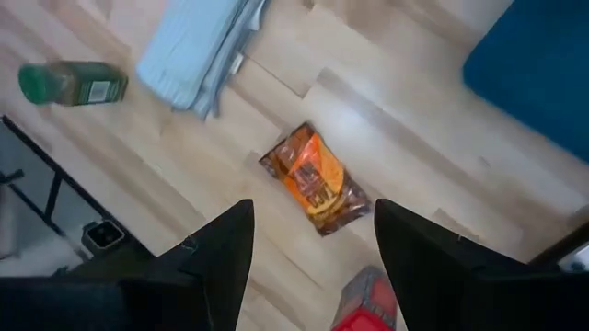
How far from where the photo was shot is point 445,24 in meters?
0.26

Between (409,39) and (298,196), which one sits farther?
(298,196)

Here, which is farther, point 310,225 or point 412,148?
point 310,225

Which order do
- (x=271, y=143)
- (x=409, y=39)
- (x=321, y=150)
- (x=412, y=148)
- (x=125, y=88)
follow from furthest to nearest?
(x=125, y=88)
(x=271, y=143)
(x=321, y=150)
(x=412, y=148)
(x=409, y=39)

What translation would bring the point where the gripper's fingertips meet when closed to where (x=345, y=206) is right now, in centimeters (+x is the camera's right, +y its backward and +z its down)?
(4.9, -23.2, 3.0)

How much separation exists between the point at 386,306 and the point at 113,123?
445 millimetres

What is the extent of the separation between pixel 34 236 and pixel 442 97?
3.25 metres

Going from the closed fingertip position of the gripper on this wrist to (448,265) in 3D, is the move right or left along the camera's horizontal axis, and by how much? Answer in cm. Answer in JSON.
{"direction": "right", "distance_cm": 2.4}

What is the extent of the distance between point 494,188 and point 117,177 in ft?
1.69

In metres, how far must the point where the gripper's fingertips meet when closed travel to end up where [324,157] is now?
0.23

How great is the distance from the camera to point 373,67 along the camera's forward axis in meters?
0.30

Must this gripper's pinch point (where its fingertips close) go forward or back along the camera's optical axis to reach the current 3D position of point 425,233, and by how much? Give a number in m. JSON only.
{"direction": "back", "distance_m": 0.032}

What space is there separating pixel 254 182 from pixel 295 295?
169 mm

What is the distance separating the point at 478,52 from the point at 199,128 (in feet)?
1.04

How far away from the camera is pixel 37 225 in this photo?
2418mm

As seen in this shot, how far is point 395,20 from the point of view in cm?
27.8

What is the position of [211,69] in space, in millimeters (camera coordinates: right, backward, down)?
(-94, -345, -109)

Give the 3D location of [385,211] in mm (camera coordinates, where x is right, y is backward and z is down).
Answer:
(30, -97, 15)

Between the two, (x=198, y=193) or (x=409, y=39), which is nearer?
(x=409, y=39)

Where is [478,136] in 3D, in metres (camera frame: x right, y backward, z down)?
(0.174, -0.279, -0.026)

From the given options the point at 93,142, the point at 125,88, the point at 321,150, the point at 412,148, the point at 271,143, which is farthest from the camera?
the point at 93,142

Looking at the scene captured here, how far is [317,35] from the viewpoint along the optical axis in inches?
12.09

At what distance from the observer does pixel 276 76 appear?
1.101ft

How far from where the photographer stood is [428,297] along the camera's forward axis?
0.07 m

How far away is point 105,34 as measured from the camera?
16.09 inches

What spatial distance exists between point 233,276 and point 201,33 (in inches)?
12.35

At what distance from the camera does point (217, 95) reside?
368 millimetres
